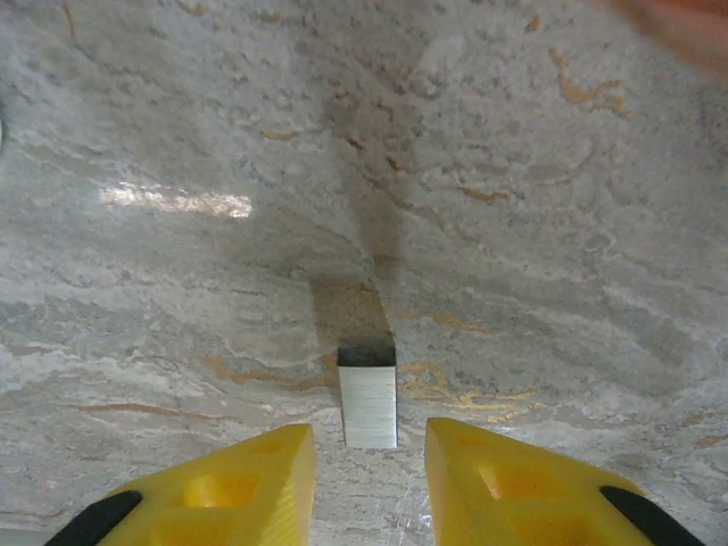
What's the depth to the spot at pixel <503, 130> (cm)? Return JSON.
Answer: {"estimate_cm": 7.0}
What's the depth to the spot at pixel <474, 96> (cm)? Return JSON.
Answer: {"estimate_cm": 6.7}
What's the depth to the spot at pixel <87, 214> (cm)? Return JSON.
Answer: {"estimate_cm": 8.1}
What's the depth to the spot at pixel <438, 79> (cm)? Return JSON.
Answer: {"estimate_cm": 6.6}
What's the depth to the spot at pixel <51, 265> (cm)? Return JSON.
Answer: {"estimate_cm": 8.7}
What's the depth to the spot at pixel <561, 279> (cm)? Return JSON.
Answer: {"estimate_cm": 8.4}
